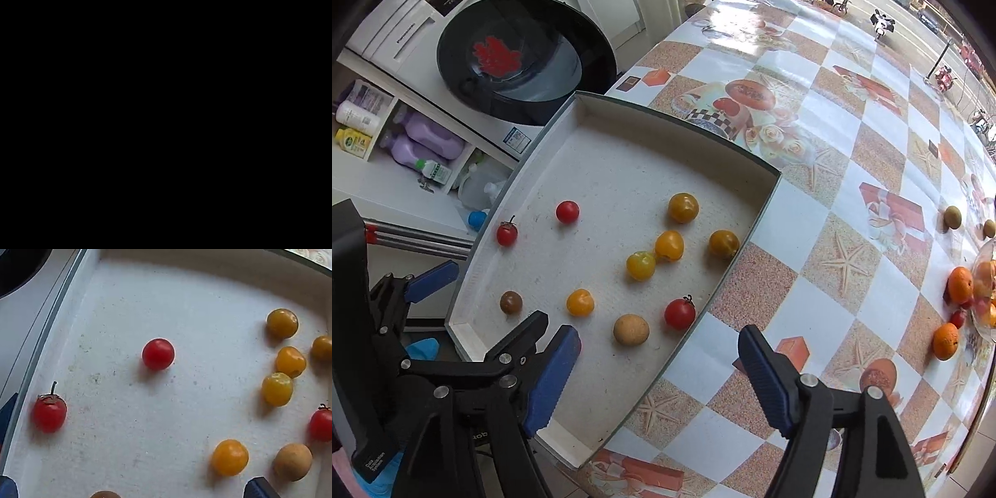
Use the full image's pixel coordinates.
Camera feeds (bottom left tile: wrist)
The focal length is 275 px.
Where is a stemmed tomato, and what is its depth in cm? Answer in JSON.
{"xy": [48, 412], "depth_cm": 16.4}
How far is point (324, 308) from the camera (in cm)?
18.7
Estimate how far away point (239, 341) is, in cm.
18.2
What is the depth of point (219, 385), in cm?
17.5
